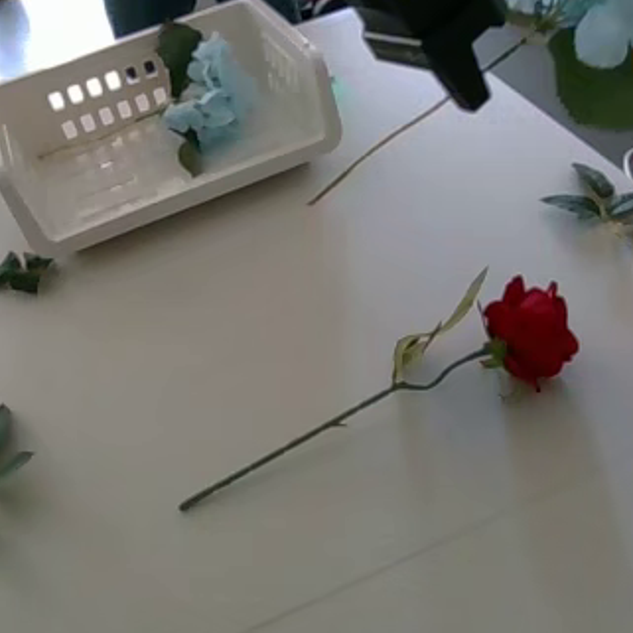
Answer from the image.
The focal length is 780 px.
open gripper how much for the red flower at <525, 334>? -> 6.8 centimeters
